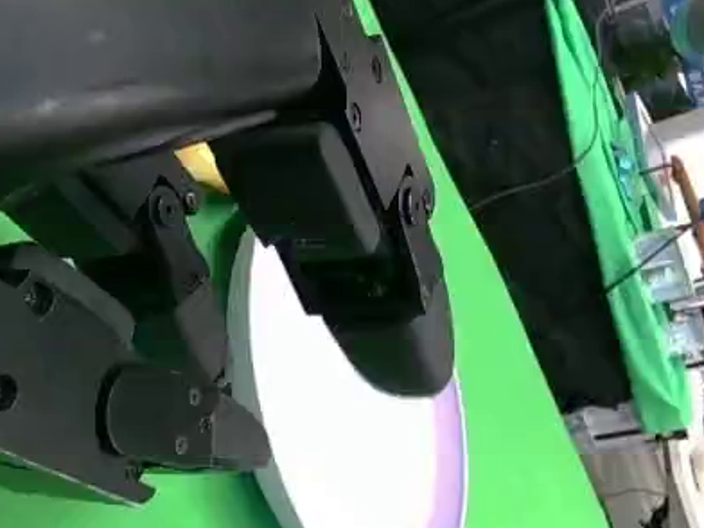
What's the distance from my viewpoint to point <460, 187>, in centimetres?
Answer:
94.6
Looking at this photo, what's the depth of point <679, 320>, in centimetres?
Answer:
102.9
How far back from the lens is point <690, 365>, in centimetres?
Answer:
109.7
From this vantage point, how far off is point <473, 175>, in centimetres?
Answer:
93.3
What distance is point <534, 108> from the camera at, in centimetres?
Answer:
87.2
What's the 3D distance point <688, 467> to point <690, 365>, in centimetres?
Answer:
17.2
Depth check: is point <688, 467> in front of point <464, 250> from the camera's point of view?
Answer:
No.
